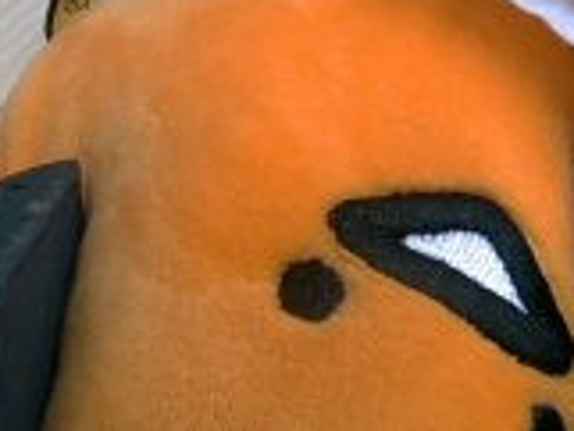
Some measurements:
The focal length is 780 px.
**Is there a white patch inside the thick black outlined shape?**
Yes, there is a white patch inside the black outline.

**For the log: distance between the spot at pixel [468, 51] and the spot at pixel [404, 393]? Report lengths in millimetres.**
approx. 41 millimeters

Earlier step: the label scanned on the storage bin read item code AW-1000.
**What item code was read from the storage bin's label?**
AW-1000

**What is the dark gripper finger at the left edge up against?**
An orange plush toy

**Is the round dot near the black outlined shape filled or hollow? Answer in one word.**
Filled

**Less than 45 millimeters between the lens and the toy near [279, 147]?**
no

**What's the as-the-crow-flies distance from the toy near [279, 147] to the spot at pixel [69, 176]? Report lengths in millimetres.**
approx. 24 millimeters

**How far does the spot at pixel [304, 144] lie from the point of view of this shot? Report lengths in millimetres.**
approx. 81 millimeters

